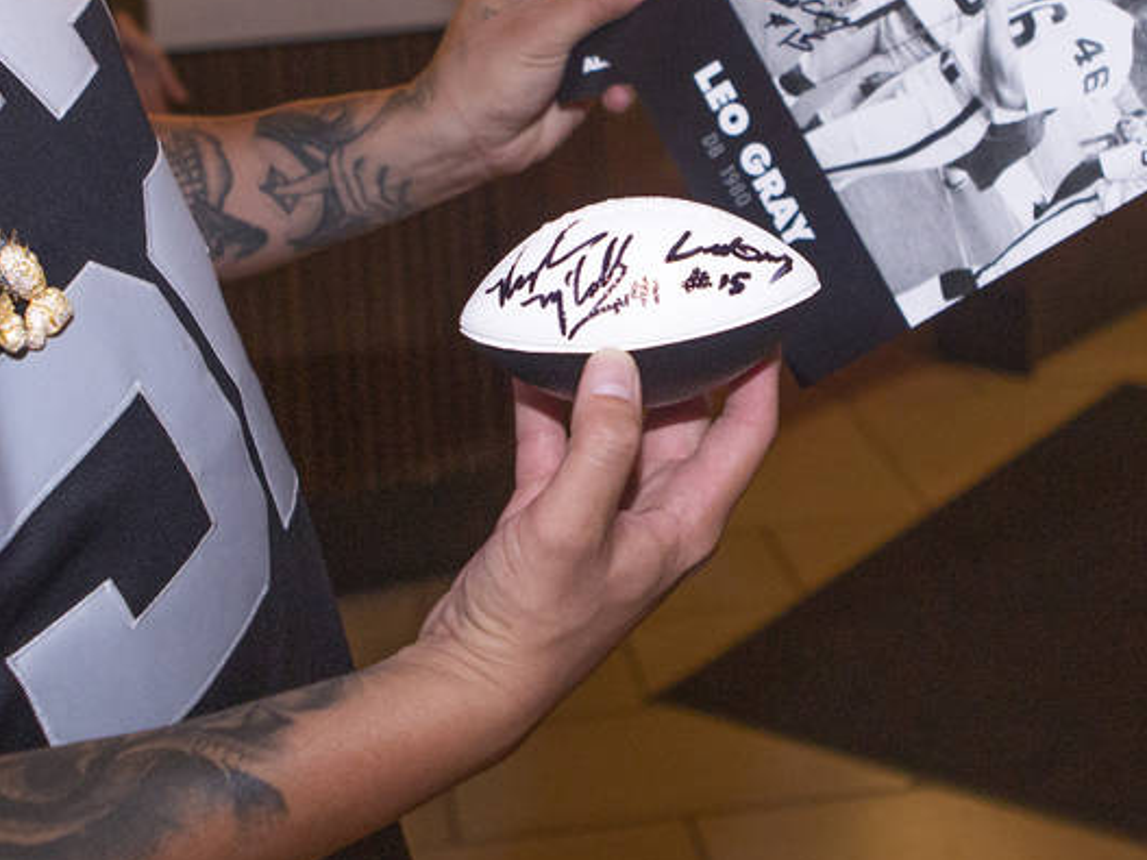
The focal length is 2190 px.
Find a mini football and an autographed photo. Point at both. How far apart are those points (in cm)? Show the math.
Mini football: pixel (640, 299), depth ≈ 90.1 cm
Autographed photo: pixel (954, 35), depth ≈ 96.9 cm
Difference in the image plane ≈ 18.5 cm
Depth difference = 96.9 − 90.1 = 6.8 cm
Total distance = √(difference in the image plane² + depth difference²) = √(18.5² + 6.8²) = 19.7 cm
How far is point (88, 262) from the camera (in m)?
0.890
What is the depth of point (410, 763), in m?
0.823
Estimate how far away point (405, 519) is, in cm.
259.5
